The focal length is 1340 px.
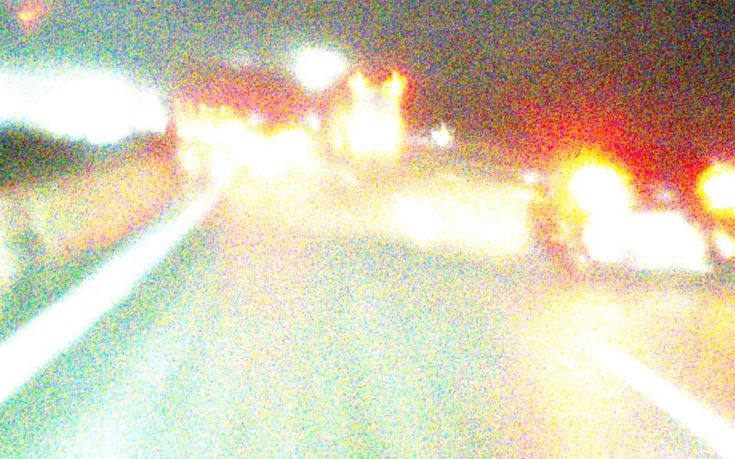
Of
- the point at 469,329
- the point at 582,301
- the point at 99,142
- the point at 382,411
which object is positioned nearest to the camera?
the point at 382,411

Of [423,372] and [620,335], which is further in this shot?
[620,335]

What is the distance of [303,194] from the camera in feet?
117

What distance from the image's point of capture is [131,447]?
21.0 feet

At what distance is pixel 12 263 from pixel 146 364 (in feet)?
18.0

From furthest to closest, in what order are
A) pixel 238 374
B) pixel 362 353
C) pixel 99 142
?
pixel 99 142, pixel 362 353, pixel 238 374

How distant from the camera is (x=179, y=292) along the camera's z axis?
475 inches

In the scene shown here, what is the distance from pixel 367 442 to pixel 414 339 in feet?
10.2

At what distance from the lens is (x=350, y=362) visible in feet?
28.2

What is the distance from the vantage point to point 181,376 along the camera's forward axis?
8.32 meters

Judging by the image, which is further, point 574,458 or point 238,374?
point 238,374

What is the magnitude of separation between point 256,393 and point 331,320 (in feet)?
9.82

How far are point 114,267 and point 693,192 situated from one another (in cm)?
600

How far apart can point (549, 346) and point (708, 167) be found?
358cm

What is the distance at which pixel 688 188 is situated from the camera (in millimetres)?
12306

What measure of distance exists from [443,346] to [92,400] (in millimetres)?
2896

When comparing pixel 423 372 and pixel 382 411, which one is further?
pixel 423 372

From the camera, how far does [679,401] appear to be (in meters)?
7.86

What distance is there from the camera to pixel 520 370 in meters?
8.61

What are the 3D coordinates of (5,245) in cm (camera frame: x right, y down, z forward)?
(-369, 16, 1364)

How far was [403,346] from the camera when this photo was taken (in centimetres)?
931

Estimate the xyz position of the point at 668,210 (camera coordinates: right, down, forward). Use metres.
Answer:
(2.75, -0.18, 12.35)

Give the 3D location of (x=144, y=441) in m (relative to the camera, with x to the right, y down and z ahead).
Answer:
(-1.08, 0.97, 6.53)
